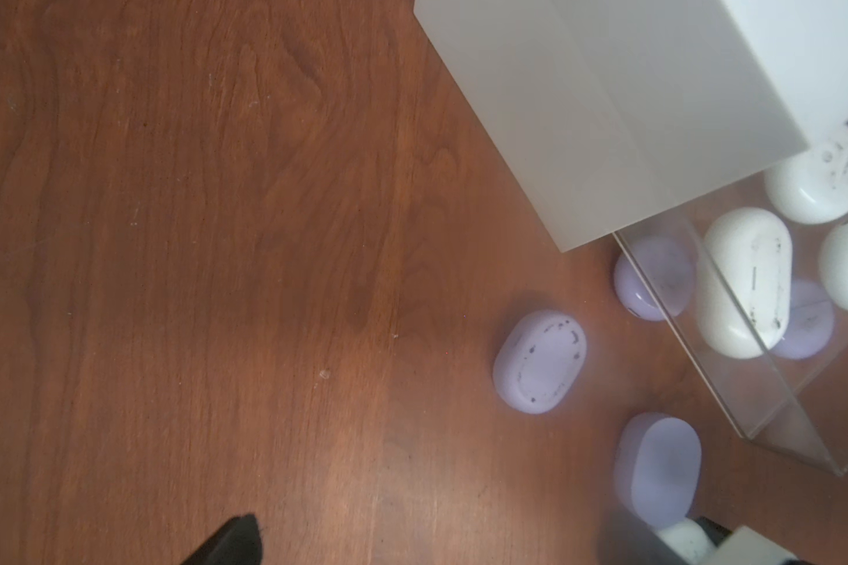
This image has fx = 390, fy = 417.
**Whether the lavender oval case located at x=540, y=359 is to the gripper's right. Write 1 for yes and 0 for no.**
1

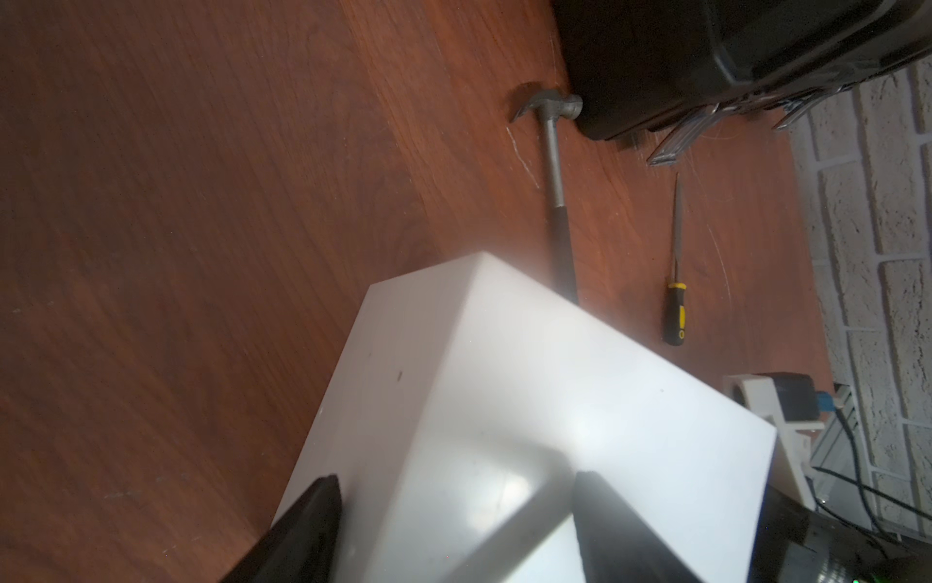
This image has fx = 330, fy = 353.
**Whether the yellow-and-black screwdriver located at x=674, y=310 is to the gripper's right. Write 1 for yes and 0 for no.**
1

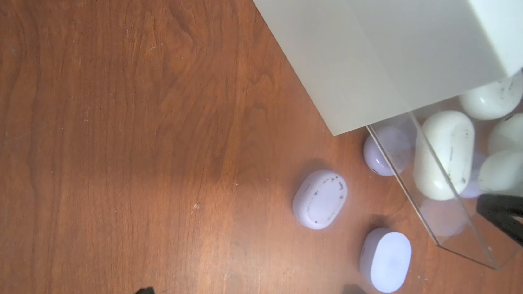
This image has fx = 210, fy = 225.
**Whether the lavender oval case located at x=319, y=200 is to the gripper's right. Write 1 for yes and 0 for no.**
1

